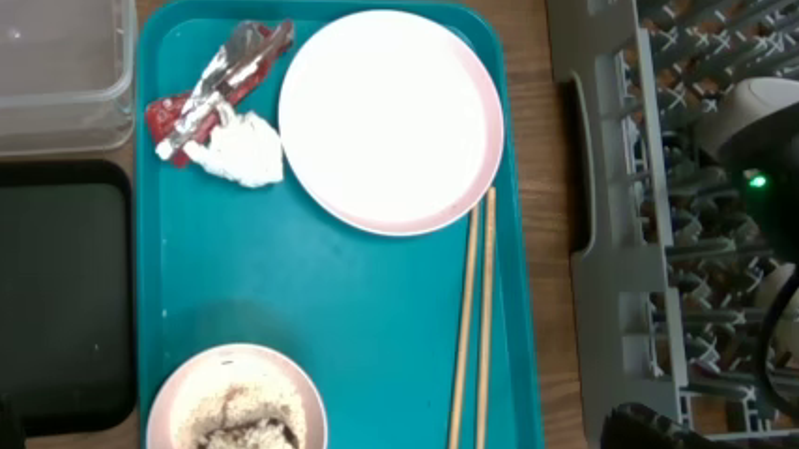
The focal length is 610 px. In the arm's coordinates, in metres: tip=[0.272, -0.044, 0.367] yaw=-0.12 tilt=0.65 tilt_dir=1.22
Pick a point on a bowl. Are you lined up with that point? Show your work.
Bowl: at (231, 365)
Where the gripper would land, going straight down: (226, 344)
Offset right in the picture: about 0.004 m
Offset up in the picture: about -0.016 m
Picture right, in the arm's axes = (cos(yaw), sin(yaw)) = (cos(-0.12), sin(-0.12)) = (0.993, -0.120)
Picture up, in the arm's axes = (-sin(yaw), cos(yaw)) = (0.120, 0.993)
Move = offset right * picture right + offset up * picture up = 0.004 * (0.993, -0.120) + (-0.016) * (0.120, 0.993) = (0.002, -0.016) m
New position = tip + move = (0.272, -0.044) + (0.002, -0.016) = (0.274, -0.060) m
Length of the move = sqrt(0.002^2 + (-0.016)^2) = 0.016 m
Lined up (within 0.02 m)? 0.016 < 0.02, so yes
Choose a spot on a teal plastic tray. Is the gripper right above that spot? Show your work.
Teal plastic tray: at (261, 274)
Where the gripper would land, going straight down: (226, 344)
Offset right in the picture: about 0.026 m
Offset up in the picture: about 0.052 m
Picture right, in the arm's axes = (cos(yaw), sin(yaw)) = (cos(-0.12), sin(-0.12)) = (0.993, -0.120)
Picture up, in the arm's axes = (-sin(yaw), cos(yaw)) = (0.120, 0.993)
Move = offset right * picture right + offset up * picture up = 0.026 * (0.993, -0.120) + 0.052 * (0.120, 0.993) = (0.032, 0.049) m
New position = tip + move = (0.272, -0.044) + (0.032, 0.049) = (0.304, 0.005) m
Length of the move = sqrt(0.032^2 + 0.049^2) = 0.059 m
Lined up (within 0.02 m)? 0.059 >= 0.02, so no
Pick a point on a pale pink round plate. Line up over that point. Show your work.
Pale pink round plate: at (390, 98)
Where the gripper would land, going straight down: (226, 344)
Offset right in the picture: about 0.127 m
Offset up in the picture: about 0.199 m
Picture right, in the arm's axes = (cos(yaw), sin(yaw)) = (cos(-0.12), sin(-0.12)) = (0.993, -0.120)
Picture up, in the arm's axes = (-sin(yaw), cos(yaw)) = (0.120, 0.993)
Move = offset right * picture right + offset up * picture up = 0.127 * (0.993, -0.120) + 0.199 * (0.120, 0.993) = (0.150, 0.182) m
New position = tip + move = (0.272, -0.044) + (0.150, 0.182) = (0.422, 0.138) m
Length of the move = sqrt(0.150^2 + 0.182^2) = 0.236 m
Already lined up (within 0.02 m)? 0.236 >= 0.02, so no
